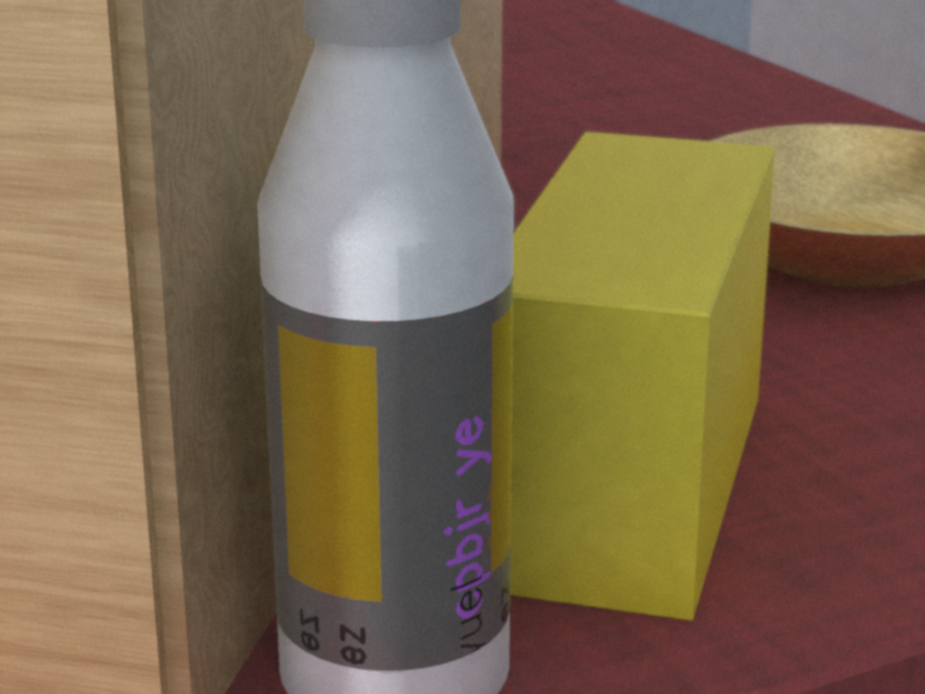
Q1. Is the separation between the bowl seen at column 847, row 198 and the camera under 110 cm?
A: Yes B: No
A1. A

Q2. What's the camera depth reading for the box seen at column 634, row 367?
A: 78 cm B: 41 cm C: 22 cm
A2. B

Q3. Is it the point at column 517, row 389 or the bottle seen at column 388, row 362 that's farther from the camera?
A: the bottle seen at column 388, row 362 B: the point at column 517, row 389
A3. B

